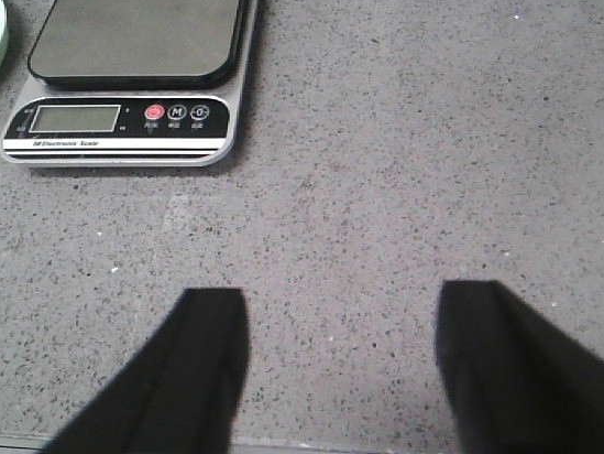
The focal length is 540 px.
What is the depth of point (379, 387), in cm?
26.6
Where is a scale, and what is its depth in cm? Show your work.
Location: (140, 54)
Endpoints: (30, 55), (248, 54)
Size in the image = √((248 - 30)² + (55 - 54)²) = 218 px
Physical size ≈ 14.2 cm
Depth = focal length × physical size / size in the image = 540 × 14.2 / 218 = 35.2 cm
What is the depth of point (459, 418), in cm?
9.5
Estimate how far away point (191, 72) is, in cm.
34.5
